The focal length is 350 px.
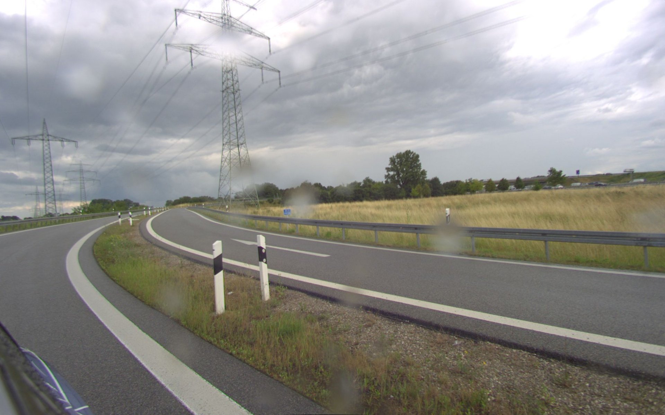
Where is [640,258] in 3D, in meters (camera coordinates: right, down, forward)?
(9.23, 1.49, 10.20)

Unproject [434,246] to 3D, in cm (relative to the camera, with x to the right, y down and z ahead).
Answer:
(384, 141, 1244)

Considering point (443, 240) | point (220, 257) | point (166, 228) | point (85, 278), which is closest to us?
point (85, 278)

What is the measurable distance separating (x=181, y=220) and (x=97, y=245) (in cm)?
2111

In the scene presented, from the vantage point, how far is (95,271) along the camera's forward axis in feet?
29.8

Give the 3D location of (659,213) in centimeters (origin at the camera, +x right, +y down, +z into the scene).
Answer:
(1544, 35, 1608)

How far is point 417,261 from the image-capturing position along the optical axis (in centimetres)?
908

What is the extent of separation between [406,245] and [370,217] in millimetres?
15723

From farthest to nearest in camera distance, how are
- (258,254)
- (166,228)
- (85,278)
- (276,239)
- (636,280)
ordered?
(166,228) > (276,239) > (258,254) > (85,278) > (636,280)

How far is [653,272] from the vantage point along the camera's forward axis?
7.45 meters

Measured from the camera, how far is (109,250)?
13.1m

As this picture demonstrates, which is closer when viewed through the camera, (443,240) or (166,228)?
(443,240)

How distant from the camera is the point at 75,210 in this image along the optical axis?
6275 cm

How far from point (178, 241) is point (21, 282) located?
7405 mm

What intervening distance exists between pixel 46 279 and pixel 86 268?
1.64 metres

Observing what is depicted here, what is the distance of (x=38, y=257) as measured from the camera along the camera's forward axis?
11988 mm

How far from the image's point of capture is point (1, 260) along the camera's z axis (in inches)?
430

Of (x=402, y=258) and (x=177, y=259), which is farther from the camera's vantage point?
(x=177, y=259)

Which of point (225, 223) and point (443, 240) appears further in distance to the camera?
point (225, 223)

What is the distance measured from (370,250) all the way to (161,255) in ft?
22.6

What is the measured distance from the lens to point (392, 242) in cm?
1421

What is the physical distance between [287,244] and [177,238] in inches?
263

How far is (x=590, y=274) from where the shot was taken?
23.4 feet
